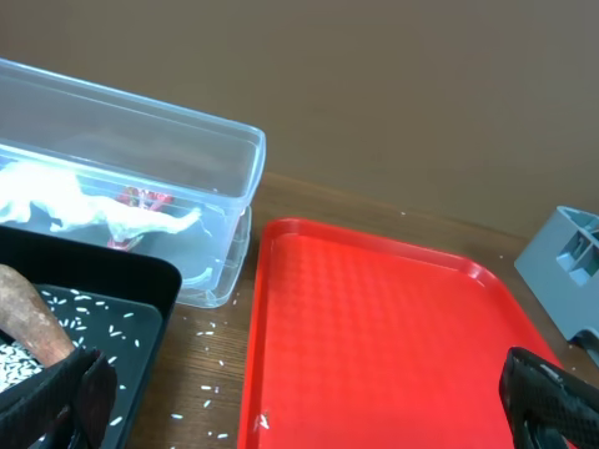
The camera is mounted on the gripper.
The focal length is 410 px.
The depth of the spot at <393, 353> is 35 cm.
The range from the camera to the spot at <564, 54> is 53 cm.
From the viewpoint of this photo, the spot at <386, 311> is 40 cm away.
